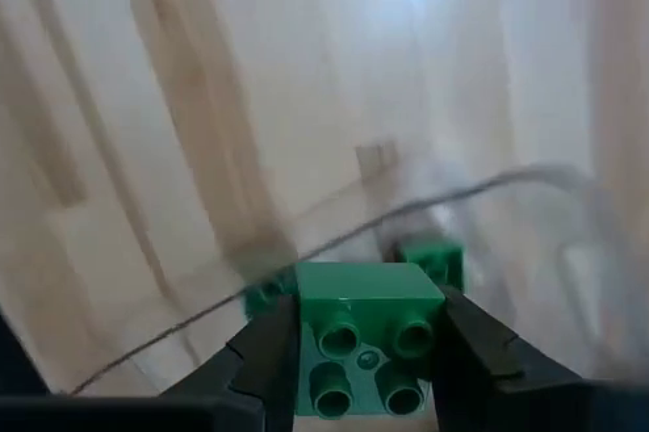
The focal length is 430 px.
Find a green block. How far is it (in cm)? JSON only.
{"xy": [369, 302], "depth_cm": 8.8}
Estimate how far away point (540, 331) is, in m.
0.286
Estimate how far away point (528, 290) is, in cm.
27.5
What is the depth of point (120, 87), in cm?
22.2
